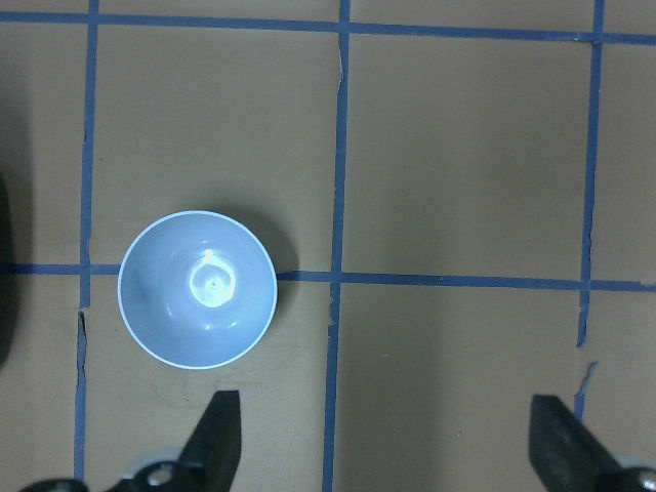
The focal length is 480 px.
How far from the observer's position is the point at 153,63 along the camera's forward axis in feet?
1.496

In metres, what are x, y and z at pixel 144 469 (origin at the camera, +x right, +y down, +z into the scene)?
(-0.041, 0.048, 0.104)

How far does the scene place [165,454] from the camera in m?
0.460

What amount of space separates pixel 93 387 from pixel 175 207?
0.194 m

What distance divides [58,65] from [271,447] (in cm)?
42.3

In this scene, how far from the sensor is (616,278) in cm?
45.8

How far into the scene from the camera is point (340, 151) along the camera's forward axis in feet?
1.501

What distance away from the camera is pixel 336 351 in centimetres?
46.2

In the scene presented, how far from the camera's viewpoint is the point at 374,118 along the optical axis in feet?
1.497

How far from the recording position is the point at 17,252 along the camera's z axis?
46.0cm

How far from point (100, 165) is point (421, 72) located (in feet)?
1.054

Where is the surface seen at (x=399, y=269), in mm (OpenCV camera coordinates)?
(66, 20, 459)

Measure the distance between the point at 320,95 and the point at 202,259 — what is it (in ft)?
0.633

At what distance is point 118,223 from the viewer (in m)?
0.461

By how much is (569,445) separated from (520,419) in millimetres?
385

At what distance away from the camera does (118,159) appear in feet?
1.504

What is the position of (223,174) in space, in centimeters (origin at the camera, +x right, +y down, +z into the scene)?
(-10.3, -7.1, 45.9)

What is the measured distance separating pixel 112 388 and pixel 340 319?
233 mm
